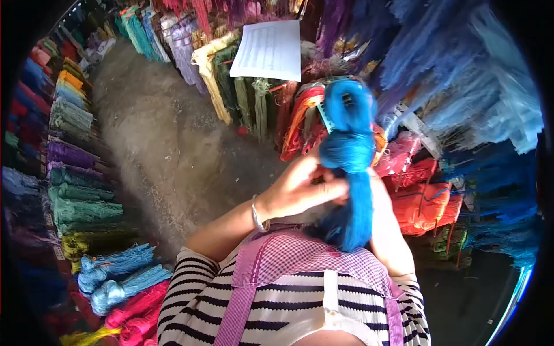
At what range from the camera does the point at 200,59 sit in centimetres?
54.4

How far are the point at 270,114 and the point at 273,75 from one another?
0.938 ft

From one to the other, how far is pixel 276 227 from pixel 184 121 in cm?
140.2

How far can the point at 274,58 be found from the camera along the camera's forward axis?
0.487m

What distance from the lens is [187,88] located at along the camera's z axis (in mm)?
1569

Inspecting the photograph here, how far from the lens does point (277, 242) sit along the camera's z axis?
251 millimetres

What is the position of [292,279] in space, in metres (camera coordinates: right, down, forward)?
(0.023, 0.133, 0.197)

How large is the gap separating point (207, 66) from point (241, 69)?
9.83 inches

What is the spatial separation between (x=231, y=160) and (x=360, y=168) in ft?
4.258

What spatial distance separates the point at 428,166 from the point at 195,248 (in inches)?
25.53

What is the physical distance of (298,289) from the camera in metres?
0.186

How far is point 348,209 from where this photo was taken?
0.209 m

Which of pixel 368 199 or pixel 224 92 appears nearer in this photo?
pixel 368 199

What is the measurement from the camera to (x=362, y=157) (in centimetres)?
17.6

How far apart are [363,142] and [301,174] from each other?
0.091m

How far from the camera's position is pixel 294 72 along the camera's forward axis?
0.467 meters

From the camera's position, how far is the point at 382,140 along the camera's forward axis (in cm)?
35.9

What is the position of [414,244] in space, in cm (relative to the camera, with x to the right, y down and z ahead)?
(62.0, 30.9, 56.5)

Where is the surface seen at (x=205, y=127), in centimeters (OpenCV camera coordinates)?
(-60.2, -40.8, 144.4)
